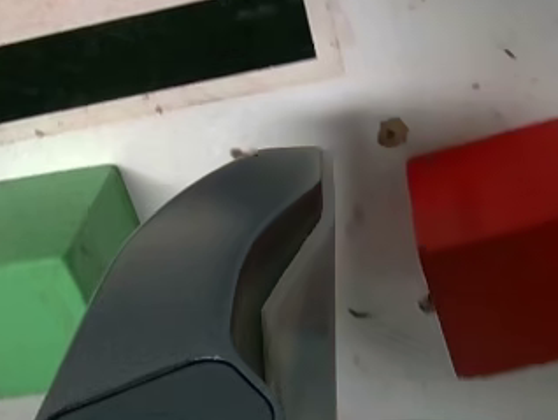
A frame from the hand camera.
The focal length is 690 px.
**Question:** What distance is the green cube at (x=21, y=275) from the camera at, in inches?
**Answer:** I'd say 5.9 inches.

**Question:** Are the camera and the red cube at (x=520, y=246) separated by more than 9 inches?
**Answer:** nope

**Question:** Ranking the surface at (x=371, y=336) and the surface at (x=499, y=150) by distance from the camera, which comes out farther?
**Answer:** The surface at (x=371, y=336) is deeper.

**Question:** Is the surface at (x=144, y=354) farther from the camera than the surface at (x=369, y=0)?
**Answer:** nope

**Question:** What is the distance between the camera and the surface at (x=185, y=162), in inches?
**Answer:** About 6.7 inches from the camera.

